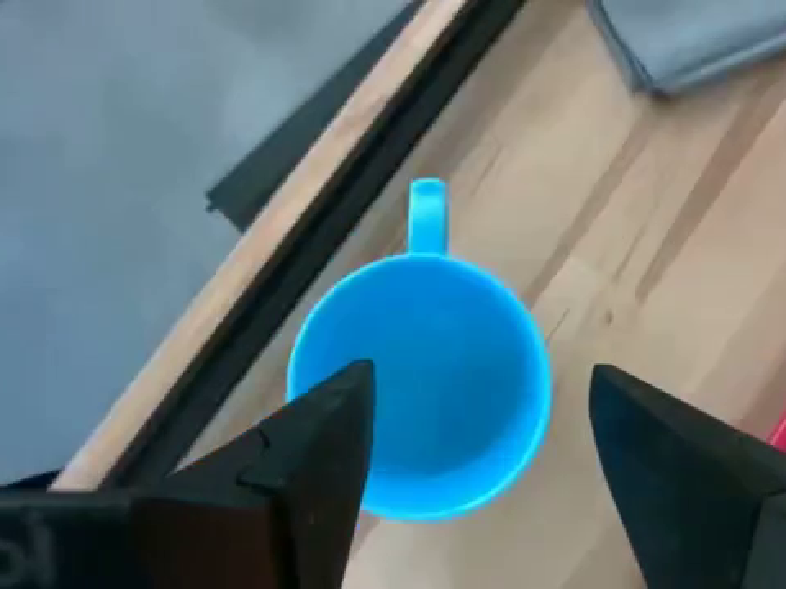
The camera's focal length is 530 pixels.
| the blue cup at (424, 385) separation from fingertips (metres) | 0.09 |
